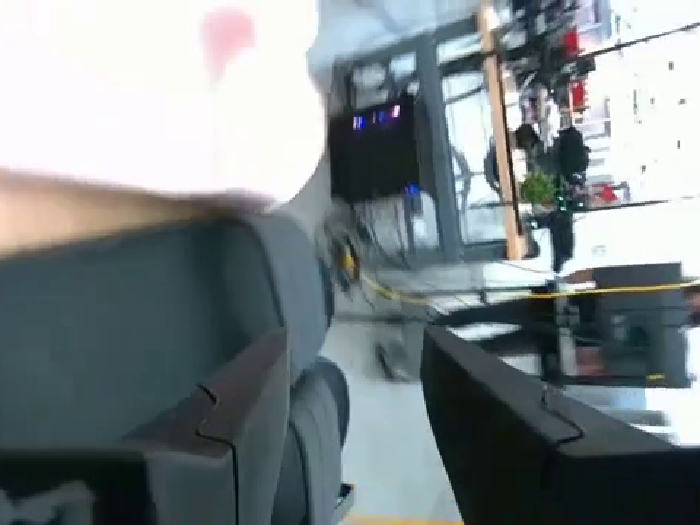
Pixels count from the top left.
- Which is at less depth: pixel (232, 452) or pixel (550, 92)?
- pixel (232, 452)
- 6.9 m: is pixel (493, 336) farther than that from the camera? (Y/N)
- N
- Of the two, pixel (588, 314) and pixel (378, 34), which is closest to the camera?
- pixel (588, 314)
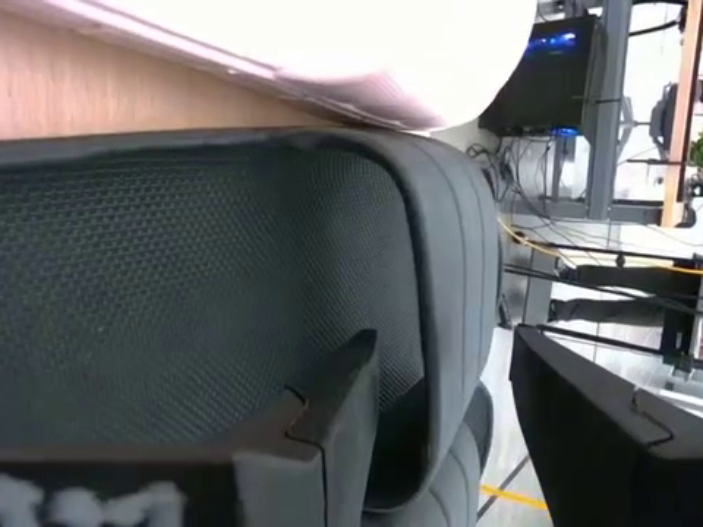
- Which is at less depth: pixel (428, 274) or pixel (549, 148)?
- pixel (428, 274)
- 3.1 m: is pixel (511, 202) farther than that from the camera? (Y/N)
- N
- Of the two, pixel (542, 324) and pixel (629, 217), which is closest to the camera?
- pixel (629, 217)
